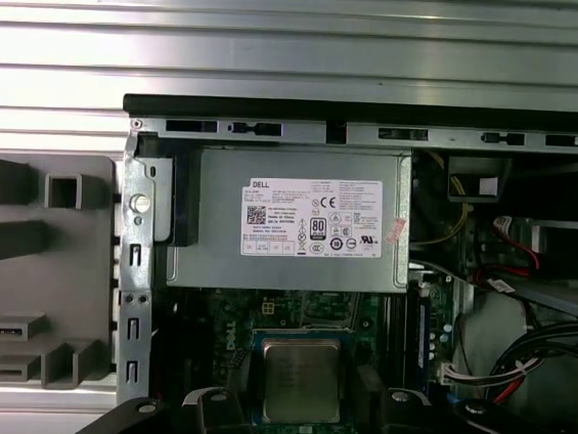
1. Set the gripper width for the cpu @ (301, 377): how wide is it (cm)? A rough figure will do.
Approximately 3 centimetres
